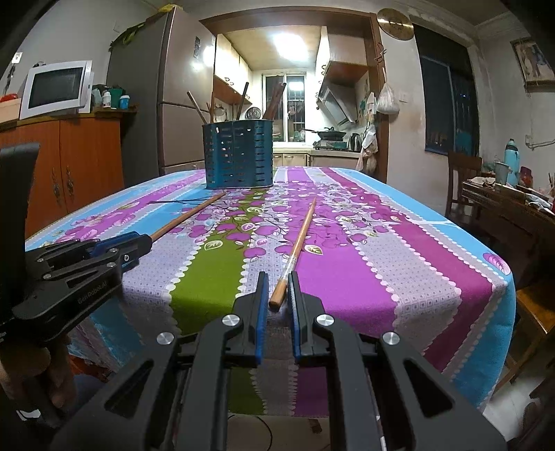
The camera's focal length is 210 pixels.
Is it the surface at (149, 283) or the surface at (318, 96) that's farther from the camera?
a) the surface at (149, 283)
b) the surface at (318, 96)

b) the surface at (318, 96)

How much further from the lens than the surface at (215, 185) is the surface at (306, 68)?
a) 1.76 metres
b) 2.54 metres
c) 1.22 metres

b) 2.54 metres

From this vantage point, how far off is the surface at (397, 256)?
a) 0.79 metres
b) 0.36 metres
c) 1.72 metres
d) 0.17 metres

d) 0.17 metres

